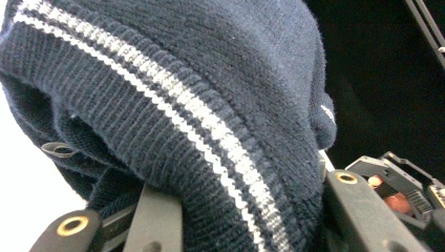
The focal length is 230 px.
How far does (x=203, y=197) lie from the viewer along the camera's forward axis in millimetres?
63

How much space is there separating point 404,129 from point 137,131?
1.276 metres

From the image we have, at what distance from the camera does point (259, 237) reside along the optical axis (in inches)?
2.47

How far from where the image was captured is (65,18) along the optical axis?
6.2 centimetres

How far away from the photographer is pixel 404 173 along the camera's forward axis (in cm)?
25.0

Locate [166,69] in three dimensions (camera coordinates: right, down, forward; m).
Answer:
(-0.015, -0.015, 0.062)

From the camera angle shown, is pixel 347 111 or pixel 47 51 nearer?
pixel 47 51

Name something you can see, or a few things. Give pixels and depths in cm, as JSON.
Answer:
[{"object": "garment", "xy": [210, 89], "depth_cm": 6.3}]

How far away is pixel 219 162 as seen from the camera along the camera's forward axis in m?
0.062

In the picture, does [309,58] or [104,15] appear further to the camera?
[309,58]

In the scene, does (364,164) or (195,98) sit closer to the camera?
(195,98)

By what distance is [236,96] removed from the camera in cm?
6.5

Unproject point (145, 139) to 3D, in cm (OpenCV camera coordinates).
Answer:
(-2.2, 0.4, 6.4)

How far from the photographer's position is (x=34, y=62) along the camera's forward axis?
6.5cm

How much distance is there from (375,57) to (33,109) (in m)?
1.195

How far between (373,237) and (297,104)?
0.125 feet

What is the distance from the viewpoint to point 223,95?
0.209ft

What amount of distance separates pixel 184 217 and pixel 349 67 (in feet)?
3.872
